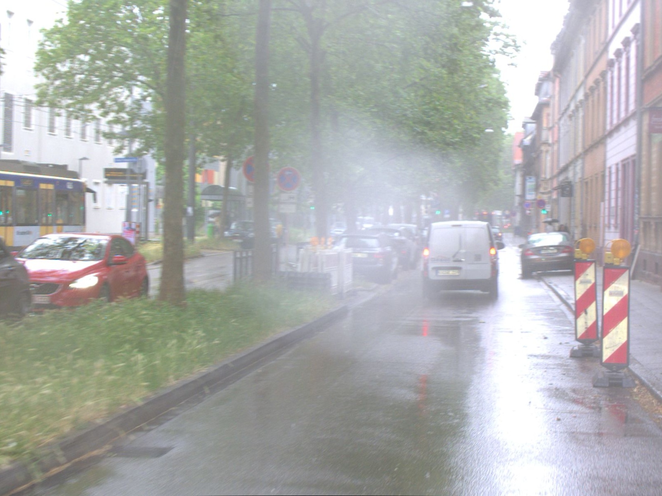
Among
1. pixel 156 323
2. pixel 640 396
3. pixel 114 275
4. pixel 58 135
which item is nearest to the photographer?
pixel 640 396

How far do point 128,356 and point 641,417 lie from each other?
5.67m

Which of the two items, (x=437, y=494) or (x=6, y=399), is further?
(x=6, y=399)

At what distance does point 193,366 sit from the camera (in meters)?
13.9

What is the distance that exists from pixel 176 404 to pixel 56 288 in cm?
994

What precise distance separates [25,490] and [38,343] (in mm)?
5093

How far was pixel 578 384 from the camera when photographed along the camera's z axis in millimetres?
15184

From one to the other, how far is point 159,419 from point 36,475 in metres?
2.88

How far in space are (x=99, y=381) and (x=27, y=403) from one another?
960 mm

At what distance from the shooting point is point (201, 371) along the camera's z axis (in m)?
14.2

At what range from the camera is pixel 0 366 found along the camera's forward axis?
37.2ft

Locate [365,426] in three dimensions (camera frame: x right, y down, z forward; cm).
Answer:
(28, 144, 1147)

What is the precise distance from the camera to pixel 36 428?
9.06 meters

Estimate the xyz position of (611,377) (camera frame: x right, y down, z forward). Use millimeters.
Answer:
(2953, 1357, 14970)

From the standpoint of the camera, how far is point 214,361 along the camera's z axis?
14821 millimetres

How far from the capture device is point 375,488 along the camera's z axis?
877 centimetres

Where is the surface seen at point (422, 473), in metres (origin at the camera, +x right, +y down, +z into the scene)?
(0.60, 1.47, 9.32)

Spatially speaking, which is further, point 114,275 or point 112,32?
point 112,32

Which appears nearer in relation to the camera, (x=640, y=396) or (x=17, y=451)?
(x=17, y=451)

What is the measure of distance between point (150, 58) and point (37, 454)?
4495cm

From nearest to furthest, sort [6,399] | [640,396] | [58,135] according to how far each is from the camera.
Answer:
1. [6,399]
2. [640,396]
3. [58,135]

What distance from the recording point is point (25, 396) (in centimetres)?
997

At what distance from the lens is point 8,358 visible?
40.3 ft
